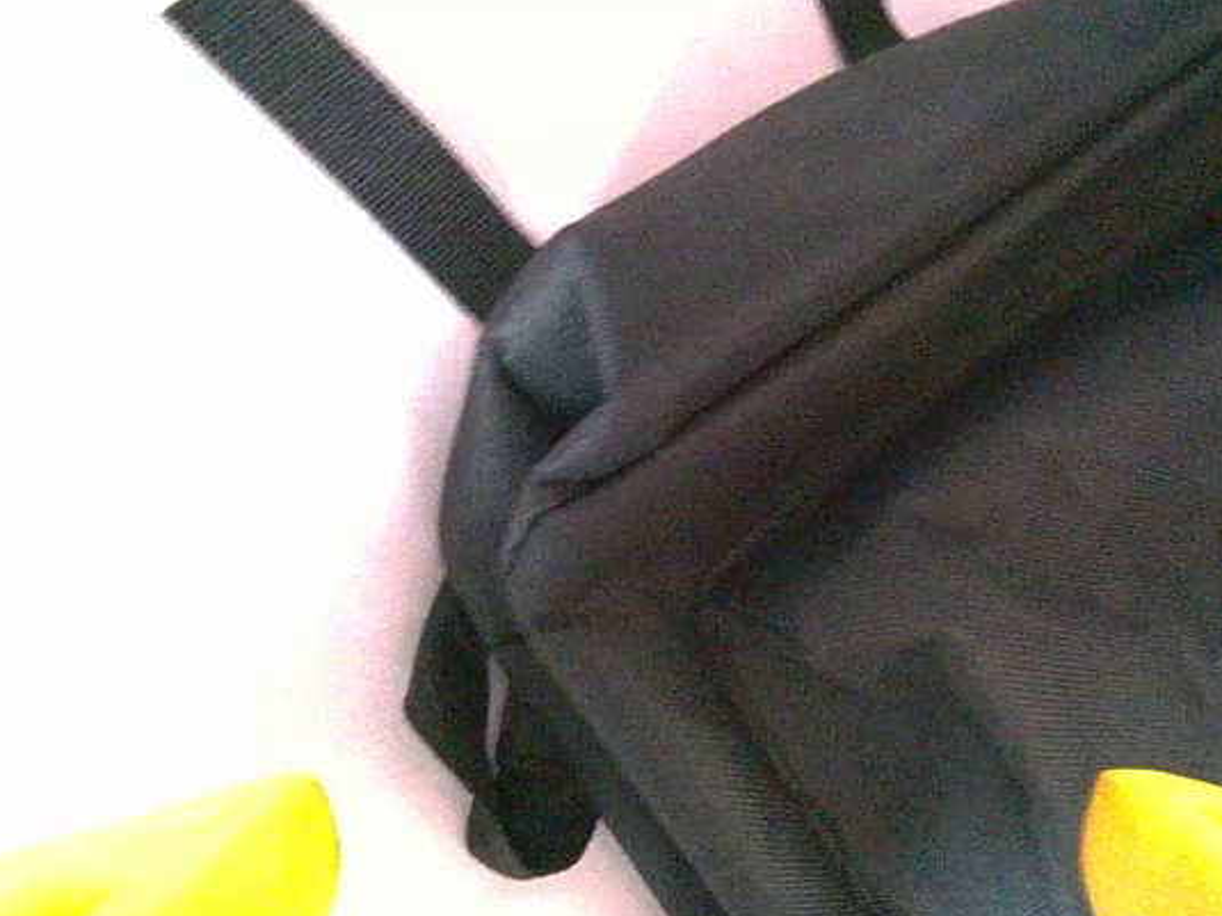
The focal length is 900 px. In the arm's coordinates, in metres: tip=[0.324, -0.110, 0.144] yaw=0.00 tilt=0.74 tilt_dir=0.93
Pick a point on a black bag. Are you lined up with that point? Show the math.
Black bag: at (935, 462)
Where the gripper would land, going straight down: (457, 709)
Offset right in the image ≈ 0.079 m
Offset up in the image ≈ 0.049 m
Image right, in the arm's axes = (cos(yaw), sin(yaw)) = (cos(0.00), sin(0.00)) = (1.000, 0.000)
Image up, in the arm's axes = (-sin(yaw), cos(yaw)) = (0.000, 1.000)
Move = offset right * image right + offset up * image up = 0.079 * (1.000, 0.000) + 0.049 * (0.000, 1.000) = (0.079, 0.049) m
Goal = tip + move = (0.324, -0.110) + (0.079, 0.049) = (0.403, -0.061) m
Length of the move = sqrt(0.079^2 + 0.049^2) = 0.093 m
Lined up (within 0.02 m)? 0.093 >= 0.02, so no
